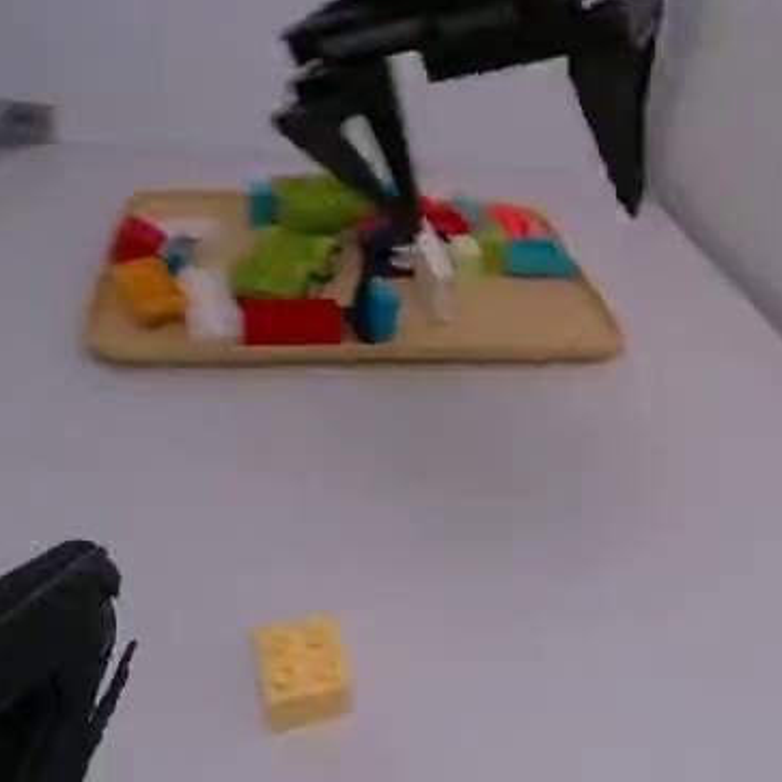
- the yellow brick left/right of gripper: Left
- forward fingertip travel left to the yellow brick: 16.6 cm
